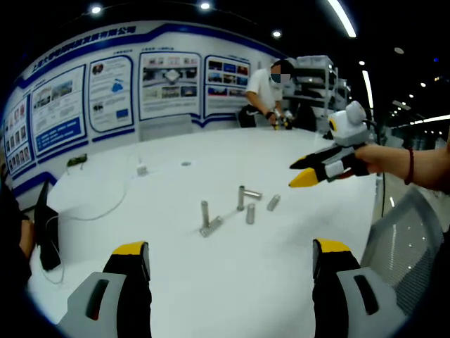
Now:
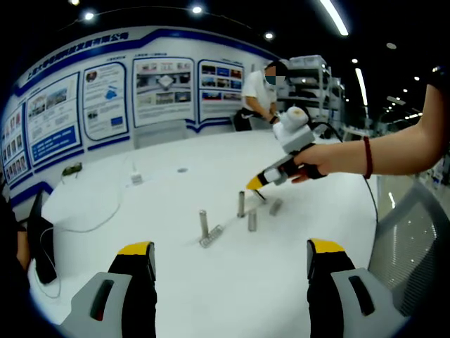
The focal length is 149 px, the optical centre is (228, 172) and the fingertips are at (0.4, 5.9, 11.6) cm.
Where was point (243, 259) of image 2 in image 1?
[240, 249]
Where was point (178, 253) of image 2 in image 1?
[180, 242]
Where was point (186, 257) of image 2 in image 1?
[187, 245]
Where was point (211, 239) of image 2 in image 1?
[211, 229]
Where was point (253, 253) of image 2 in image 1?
[250, 244]
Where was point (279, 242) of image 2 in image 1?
[275, 236]
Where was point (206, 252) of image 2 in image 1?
[206, 241]
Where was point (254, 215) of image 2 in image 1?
[252, 209]
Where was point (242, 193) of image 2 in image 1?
[242, 187]
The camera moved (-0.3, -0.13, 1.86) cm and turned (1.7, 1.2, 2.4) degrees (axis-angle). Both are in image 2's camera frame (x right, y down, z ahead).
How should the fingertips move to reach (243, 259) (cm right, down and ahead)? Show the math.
Match in image 1: (240, 249)
Lens distortion: too large to triangulate
Estimated depth ≈ 20.5 cm
Right of the camera ≈ 2.4 cm
Down from the camera ≈ 13.6 cm
From the fingertips = (right, down, depth) - fingertips = (2.4, 13.6, 20.5) - (0.4, 5.9, 11.6) = (2.0, 7.7, 8.9) cm
Is that point where the fingertips would close? no
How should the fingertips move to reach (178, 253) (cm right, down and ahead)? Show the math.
Match in image 1: (180, 242)
Lens distortion: too large to triangulate
Estimated depth ≈ 21.2 cm
Right of the camera ≈ -8.2 cm
Down from the camera ≈ 13.5 cm
From the fingertips = (right, down, depth) - fingertips = (-8.2, 13.5, 21.2) - (0.4, 5.9, 11.6) = (-8.6, 7.6, 9.6) cm
Is that point where the fingertips would close? no
